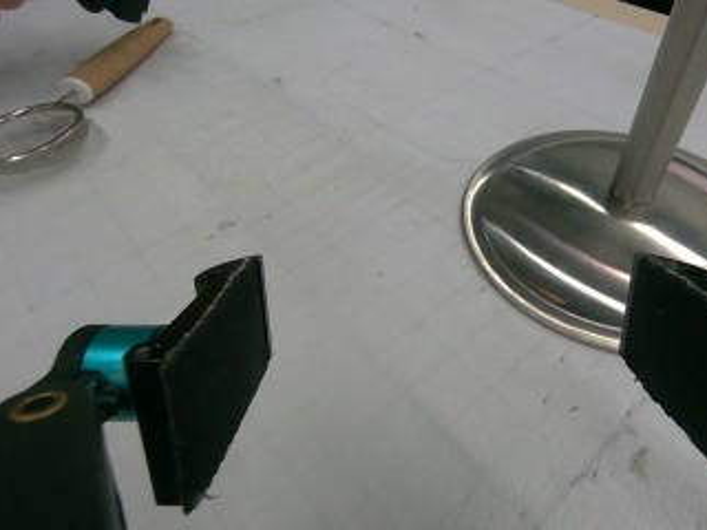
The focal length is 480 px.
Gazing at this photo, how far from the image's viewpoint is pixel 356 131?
0.953ft

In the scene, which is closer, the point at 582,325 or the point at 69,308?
the point at 582,325

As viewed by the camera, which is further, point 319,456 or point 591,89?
point 591,89

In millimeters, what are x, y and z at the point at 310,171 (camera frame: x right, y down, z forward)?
(-23, -52, 268)

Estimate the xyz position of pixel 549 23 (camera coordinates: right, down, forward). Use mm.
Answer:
(156, -193, 368)

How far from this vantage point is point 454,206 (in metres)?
0.238

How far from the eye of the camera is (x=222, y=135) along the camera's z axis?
0.300 m

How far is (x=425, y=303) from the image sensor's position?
20.0 centimetres

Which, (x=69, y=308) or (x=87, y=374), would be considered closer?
(x=87, y=374)

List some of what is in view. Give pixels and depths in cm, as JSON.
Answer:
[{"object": "strainer", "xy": [23, 133], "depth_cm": 32.3}]

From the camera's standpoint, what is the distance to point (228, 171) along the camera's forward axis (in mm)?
275

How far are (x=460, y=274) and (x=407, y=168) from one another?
0.080 meters

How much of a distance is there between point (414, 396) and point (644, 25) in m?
0.363

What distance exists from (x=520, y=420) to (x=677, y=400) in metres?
0.084

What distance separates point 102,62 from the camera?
1.134 feet

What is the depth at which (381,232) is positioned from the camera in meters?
0.230

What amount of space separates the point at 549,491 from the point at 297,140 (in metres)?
0.225

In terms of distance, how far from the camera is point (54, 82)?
367mm
